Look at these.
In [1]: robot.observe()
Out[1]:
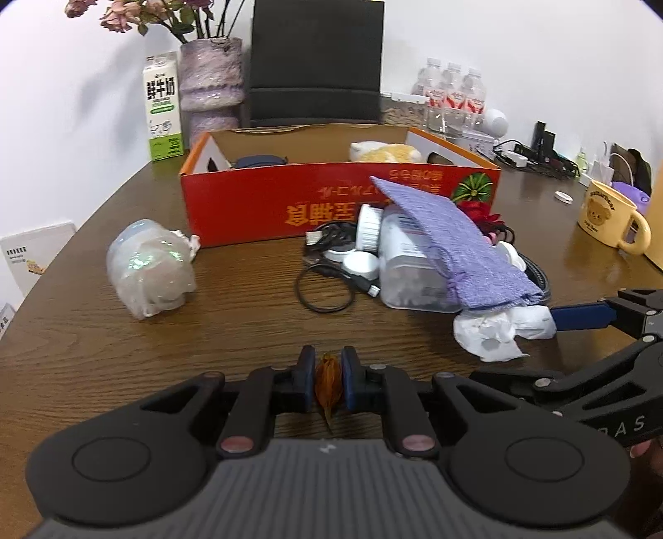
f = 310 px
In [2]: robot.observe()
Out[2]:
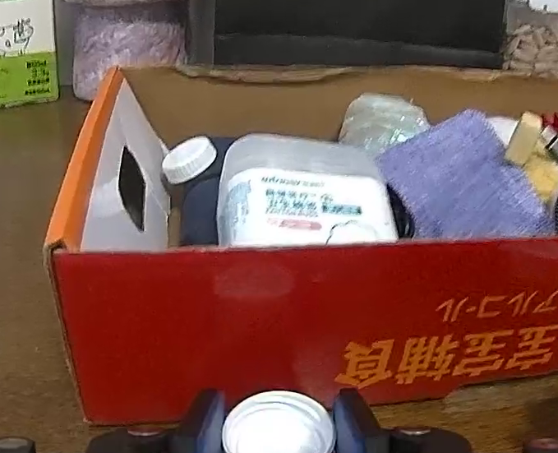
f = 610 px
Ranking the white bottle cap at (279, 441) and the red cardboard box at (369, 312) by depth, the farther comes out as the red cardboard box.
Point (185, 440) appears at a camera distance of 4.3 inches.
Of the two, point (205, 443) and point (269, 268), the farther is point (269, 268).
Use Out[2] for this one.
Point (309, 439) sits 5.5 inches from the camera.
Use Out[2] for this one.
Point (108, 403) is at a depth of 7.6 inches.
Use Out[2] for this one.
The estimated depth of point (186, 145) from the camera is 13.3 inches.
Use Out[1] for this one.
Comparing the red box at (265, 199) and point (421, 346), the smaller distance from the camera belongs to point (421, 346).
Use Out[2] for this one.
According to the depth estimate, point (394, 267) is 7.1 inches from the camera.
